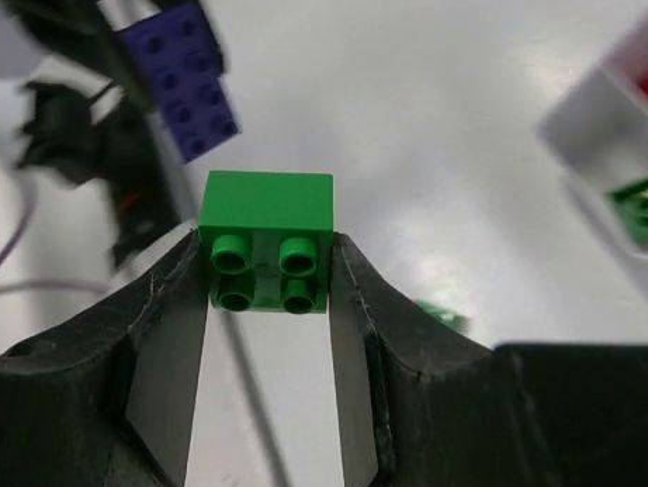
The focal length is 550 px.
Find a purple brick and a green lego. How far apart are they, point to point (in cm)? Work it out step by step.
Purple brick: at (172, 44), depth ≈ 22.5 cm
Green lego: at (266, 221), depth ≈ 12.7 cm
Gap across the image ≈ 7.7 cm
Depth gap = 22.5 − 12.7 = 9.8 cm
Distance = √(gap across the image² + depth gap²) = √(7.7² + 9.8²) = 12.5 cm
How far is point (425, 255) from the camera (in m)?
0.410
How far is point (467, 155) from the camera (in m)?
0.411
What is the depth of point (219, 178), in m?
0.137
